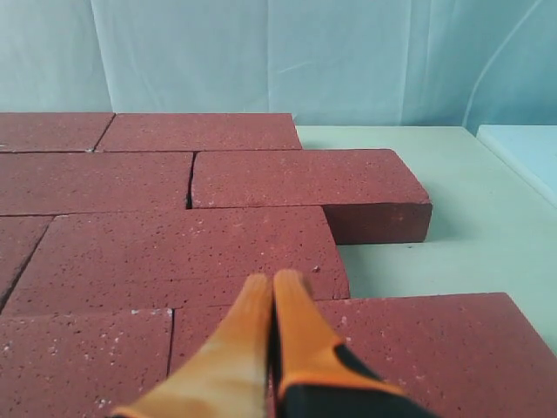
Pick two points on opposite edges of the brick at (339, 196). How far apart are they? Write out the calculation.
Actual size ≈ 23.2 cm
Endpoints: (192, 196), (427, 196)
Size in pixels = 427 - 192 = 235 px
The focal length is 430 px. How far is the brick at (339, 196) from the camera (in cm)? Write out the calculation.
Distance = focal length × actual size / size in pixels = 430 × 23.2 / 235 = 42.5 cm
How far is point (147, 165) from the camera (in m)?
0.462
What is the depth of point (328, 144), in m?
0.648
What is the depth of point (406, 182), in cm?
45.0
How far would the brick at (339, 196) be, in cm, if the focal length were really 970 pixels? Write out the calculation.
Distance = focal length × actual size / size in pixels = 970 × 23.2 / 235 = 95.8 cm
